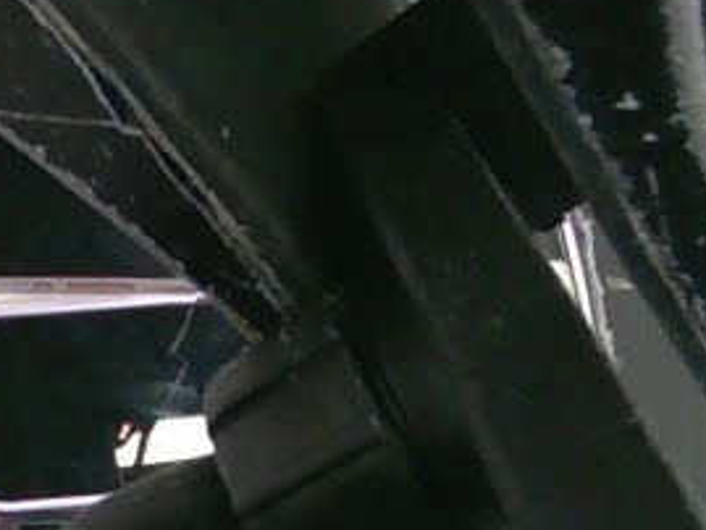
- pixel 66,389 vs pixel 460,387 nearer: Pixel 460,387.
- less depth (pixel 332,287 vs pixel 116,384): Pixel 332,287.
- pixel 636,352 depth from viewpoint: 46 cm.
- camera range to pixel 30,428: 39 cm.
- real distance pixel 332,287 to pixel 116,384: 33 cm.
